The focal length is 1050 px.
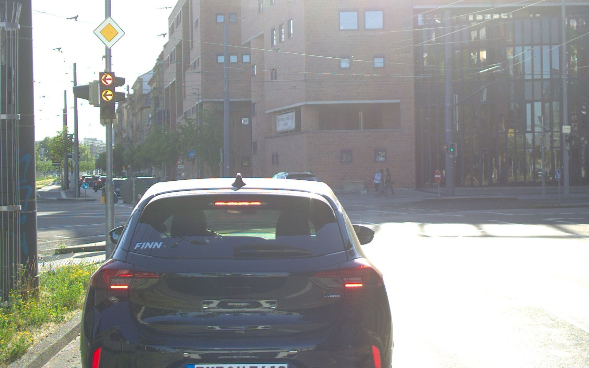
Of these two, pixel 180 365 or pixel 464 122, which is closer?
pixel 180 365

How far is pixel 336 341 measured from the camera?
530 cm

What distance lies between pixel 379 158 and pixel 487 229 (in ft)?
157

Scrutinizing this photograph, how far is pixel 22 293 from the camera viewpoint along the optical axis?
1006cm

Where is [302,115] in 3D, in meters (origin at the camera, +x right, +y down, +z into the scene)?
(0.74, -4.81, 78.56)

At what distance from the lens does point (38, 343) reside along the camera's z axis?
26.3ft

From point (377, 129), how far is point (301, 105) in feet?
22.3

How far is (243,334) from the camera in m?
5.27

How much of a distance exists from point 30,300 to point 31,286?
1.11ft

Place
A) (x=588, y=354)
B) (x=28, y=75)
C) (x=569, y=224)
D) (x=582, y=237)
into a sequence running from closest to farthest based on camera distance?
(x=588, y=354) → (x=28, y=75) → (x=582, y=237) → (x=569, y=224)

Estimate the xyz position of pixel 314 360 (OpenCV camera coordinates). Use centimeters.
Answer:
(11, 90, 527)

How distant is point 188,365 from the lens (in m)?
5.26

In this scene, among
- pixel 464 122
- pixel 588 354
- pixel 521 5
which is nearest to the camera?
pixel 588 354

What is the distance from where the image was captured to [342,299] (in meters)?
5.40

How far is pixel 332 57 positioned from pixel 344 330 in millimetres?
69952

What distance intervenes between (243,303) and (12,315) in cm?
520

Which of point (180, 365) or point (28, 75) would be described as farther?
point (28, 75)

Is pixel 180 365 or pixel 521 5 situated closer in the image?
pixel 180 365

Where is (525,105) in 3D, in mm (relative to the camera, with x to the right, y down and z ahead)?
(15866, -5103, 71731)

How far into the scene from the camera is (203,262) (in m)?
5.42

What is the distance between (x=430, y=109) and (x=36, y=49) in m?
65.1

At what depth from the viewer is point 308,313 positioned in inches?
206

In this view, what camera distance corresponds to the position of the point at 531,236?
79.8 ft
